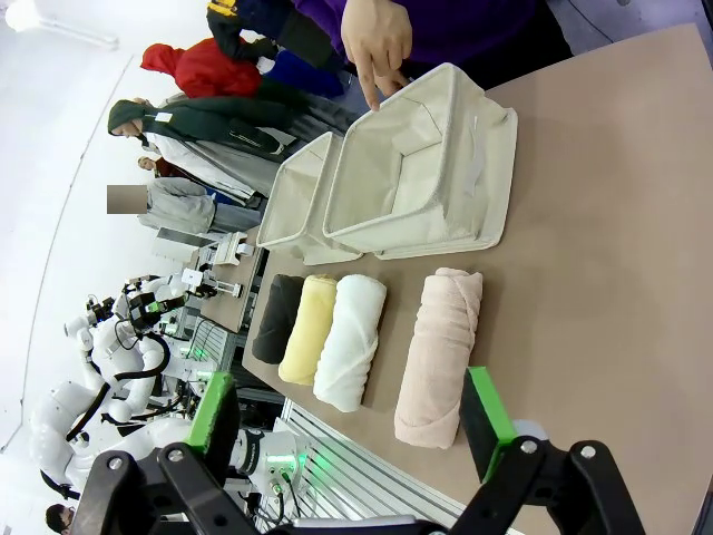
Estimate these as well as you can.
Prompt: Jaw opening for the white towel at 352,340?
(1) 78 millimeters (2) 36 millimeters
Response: (1)

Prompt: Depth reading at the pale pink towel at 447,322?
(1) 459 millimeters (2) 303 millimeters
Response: (1)

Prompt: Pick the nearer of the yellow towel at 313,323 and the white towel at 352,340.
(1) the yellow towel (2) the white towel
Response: (2)

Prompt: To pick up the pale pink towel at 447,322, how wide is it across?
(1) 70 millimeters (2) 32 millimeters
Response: (1)

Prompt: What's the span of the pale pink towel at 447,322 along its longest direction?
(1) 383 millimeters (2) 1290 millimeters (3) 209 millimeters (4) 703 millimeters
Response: (3)

